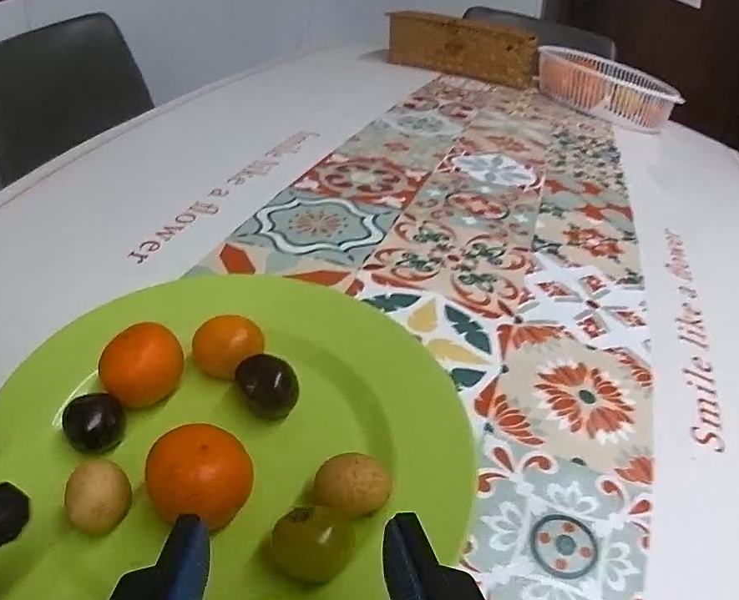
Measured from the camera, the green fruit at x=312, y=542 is 6.1 inches away.
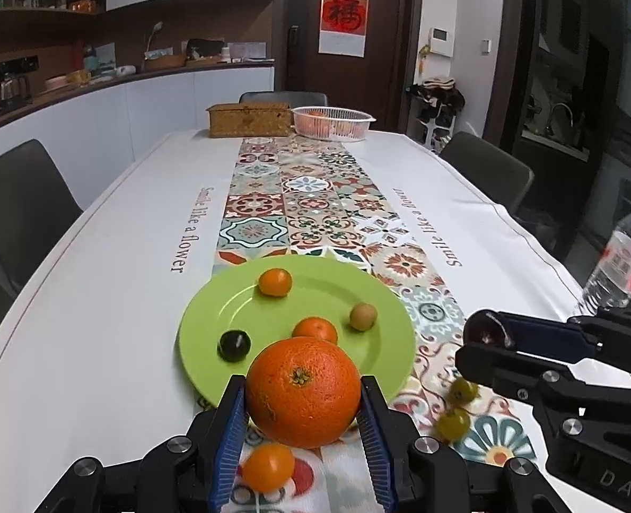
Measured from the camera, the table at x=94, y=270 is 14.8 inches away.
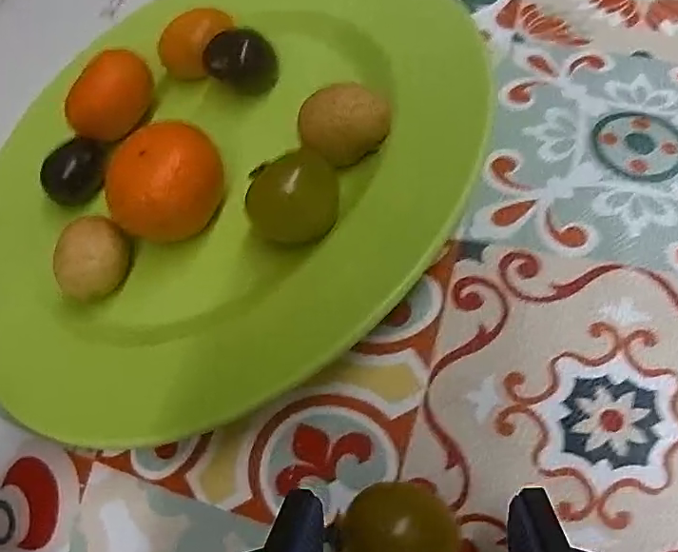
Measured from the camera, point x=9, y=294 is 8.0 inches away.
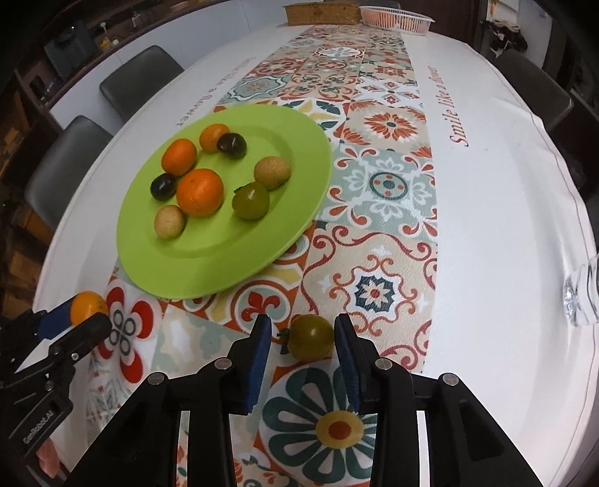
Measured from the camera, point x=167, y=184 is 7.3 inches away.
